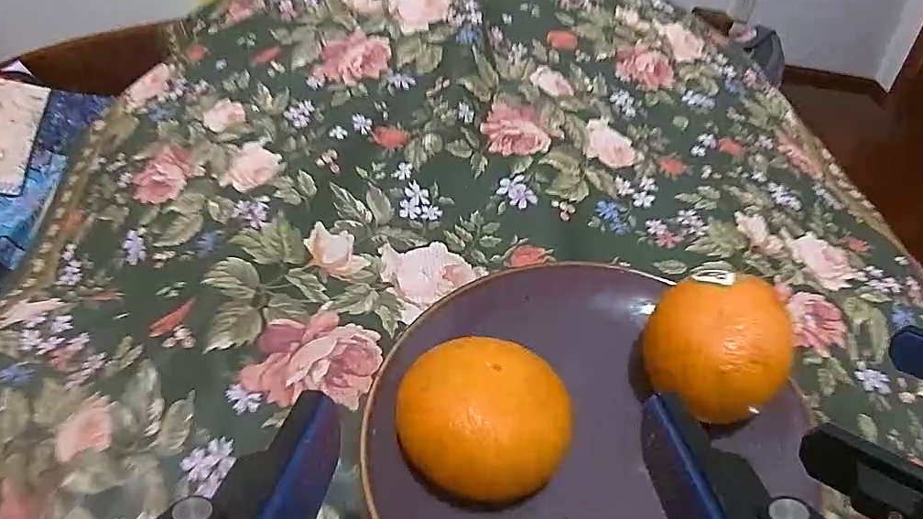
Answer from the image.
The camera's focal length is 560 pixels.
Query: Laying a cloth over one half of the frame, left or right, which half leaves the stickered orange at (717, 349) uncovered? Format: JSON
Result: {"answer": "left"}
Query: Would the plain orange at (485, 417) have to shift left in the image to move horizontally toward the stickered orange at (717, 349)? Format: JSON
Result: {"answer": "no"}
